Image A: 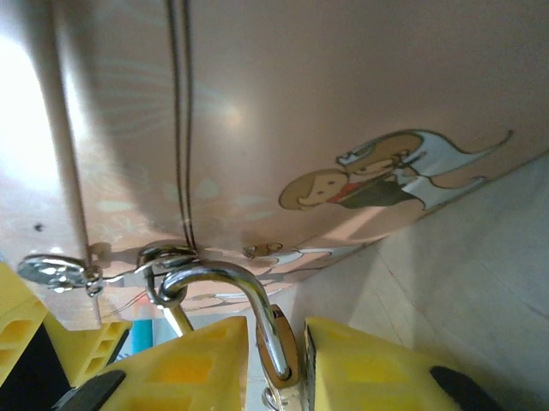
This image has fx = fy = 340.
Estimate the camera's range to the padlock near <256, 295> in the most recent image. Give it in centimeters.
About 8.5cm.
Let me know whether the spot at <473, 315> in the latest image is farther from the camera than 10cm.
No.
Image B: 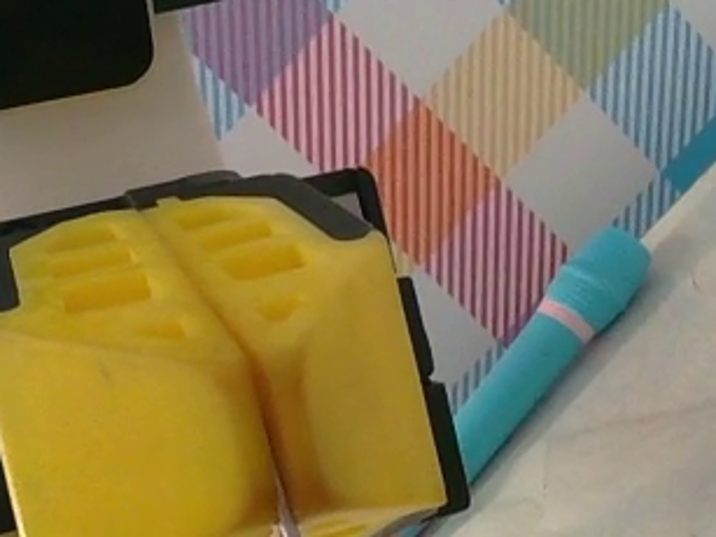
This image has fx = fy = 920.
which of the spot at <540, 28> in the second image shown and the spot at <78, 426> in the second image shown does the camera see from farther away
The spot at <540, 28> in the second image shown.
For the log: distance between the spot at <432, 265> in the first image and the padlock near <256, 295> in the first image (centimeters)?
About 4.2cm.
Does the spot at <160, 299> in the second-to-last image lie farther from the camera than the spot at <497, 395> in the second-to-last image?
Yes.
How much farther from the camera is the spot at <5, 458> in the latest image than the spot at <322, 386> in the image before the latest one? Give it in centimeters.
2.6cm.
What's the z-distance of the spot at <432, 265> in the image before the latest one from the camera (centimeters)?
About 7.7cm.
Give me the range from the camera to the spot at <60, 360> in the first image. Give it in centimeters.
About 18.4cm.
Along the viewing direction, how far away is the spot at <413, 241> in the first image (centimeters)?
About 8.2cm.
